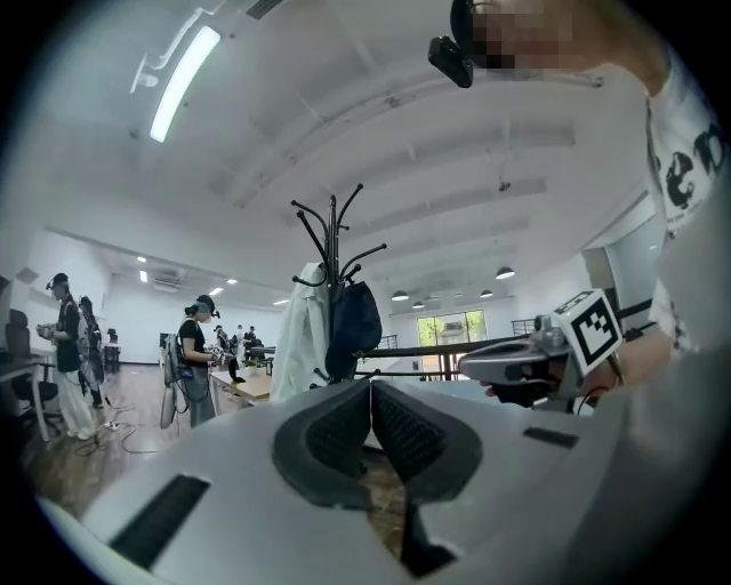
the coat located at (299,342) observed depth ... 61.8 cm
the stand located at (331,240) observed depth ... 61.4 cm
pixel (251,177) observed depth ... 199.9 cm
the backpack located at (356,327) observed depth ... 45.6 cm
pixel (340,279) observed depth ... 57.7 cm
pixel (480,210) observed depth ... 313.8 cm
